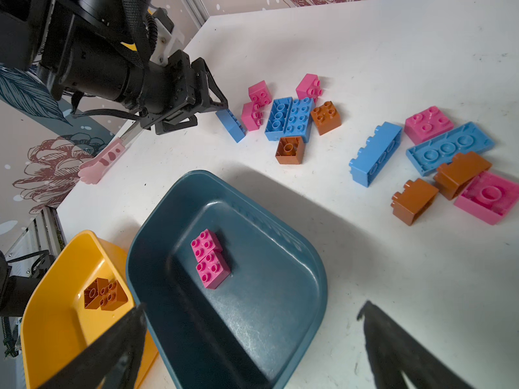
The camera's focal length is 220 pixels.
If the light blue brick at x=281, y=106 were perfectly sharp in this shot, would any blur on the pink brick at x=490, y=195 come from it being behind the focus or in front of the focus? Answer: in front of the focus
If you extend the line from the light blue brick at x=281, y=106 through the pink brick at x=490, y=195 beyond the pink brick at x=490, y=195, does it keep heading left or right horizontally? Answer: right
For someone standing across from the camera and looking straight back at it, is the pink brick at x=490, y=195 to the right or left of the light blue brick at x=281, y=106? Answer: left
